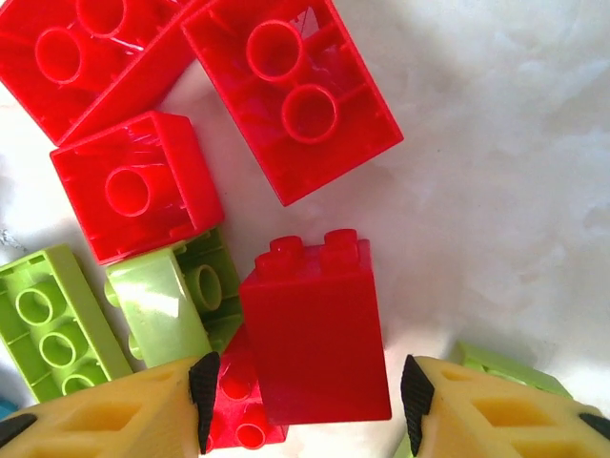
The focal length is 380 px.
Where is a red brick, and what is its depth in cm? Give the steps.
Location: (315, 334)
Endpoints: (247, 339), (379, 322)
Apparent size = √((379 − 247)² + (339 − 322)²) = 133 px
Real size ≈ 3.2 cm
Distance = focal length × real size / apparent size = 380 × 3.2 / 133 = 9.1 cm
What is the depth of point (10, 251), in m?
0.131
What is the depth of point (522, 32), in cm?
9.6
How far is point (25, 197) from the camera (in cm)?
12.5
